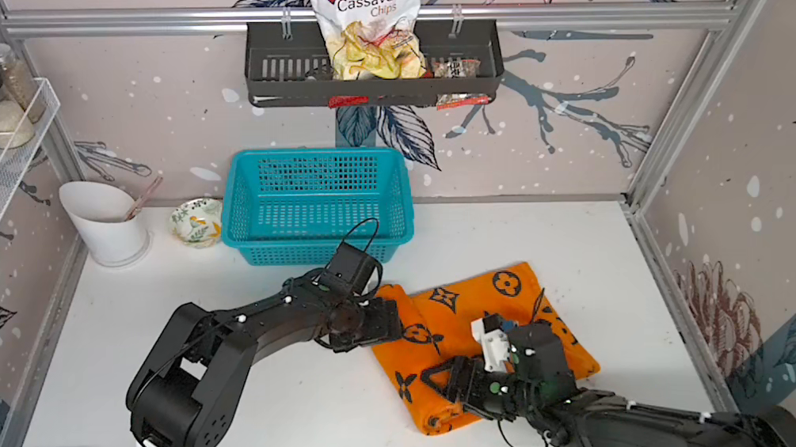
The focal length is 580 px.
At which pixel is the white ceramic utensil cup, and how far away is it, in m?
(107, 217), 1.108 m
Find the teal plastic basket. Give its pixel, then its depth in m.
(281, 206), 1.235 m
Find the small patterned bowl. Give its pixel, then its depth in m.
(198, 223), 1.179 m
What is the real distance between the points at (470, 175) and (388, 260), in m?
0.294
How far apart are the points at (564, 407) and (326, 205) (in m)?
0.681
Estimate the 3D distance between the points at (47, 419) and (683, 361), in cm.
107.6
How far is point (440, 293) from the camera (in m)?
1.050
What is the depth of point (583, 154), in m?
1.223
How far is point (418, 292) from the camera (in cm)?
106.9
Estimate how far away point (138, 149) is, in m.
1.191
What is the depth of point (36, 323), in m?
1.108
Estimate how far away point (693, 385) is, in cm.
97.4
